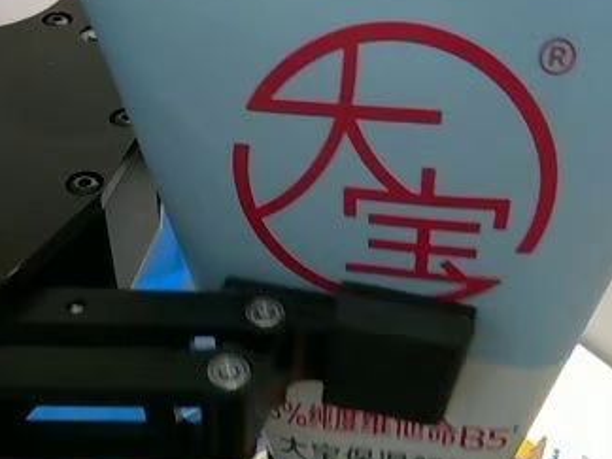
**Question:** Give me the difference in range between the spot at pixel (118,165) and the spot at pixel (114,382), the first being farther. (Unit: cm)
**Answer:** 2 cm.

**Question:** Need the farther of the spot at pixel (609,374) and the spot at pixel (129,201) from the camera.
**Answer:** The spot at pixel (609,374).

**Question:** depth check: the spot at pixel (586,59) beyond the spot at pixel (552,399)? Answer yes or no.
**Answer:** No.

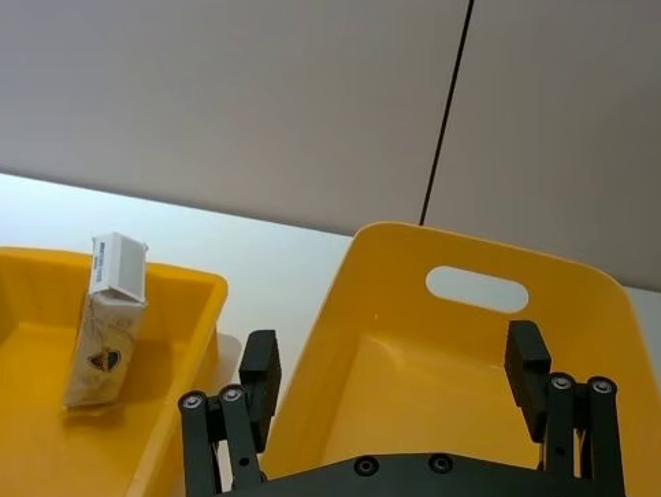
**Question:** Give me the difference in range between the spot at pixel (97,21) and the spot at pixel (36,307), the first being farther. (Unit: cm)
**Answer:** 7 cm.

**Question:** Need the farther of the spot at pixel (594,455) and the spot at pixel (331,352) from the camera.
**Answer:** The spot at pixel (331,352).

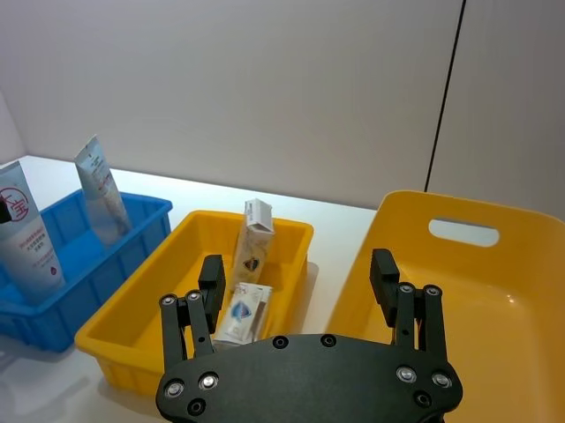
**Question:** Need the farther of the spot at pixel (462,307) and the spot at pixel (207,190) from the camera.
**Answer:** The spot at pixel (207,190).

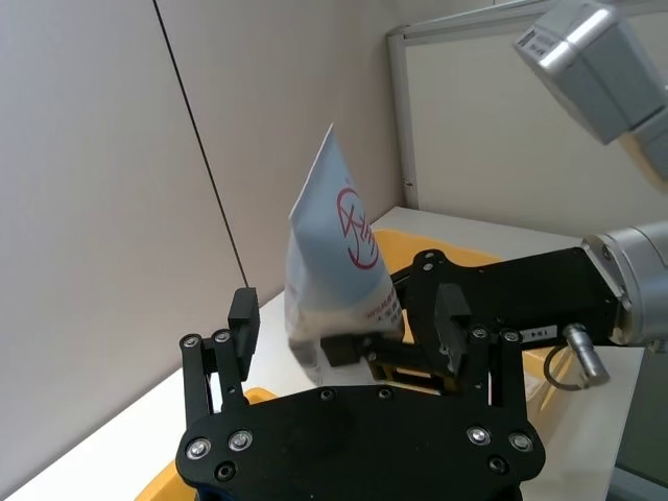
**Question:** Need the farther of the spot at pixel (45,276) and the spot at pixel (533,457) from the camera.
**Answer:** The spot at pixel (45,276).

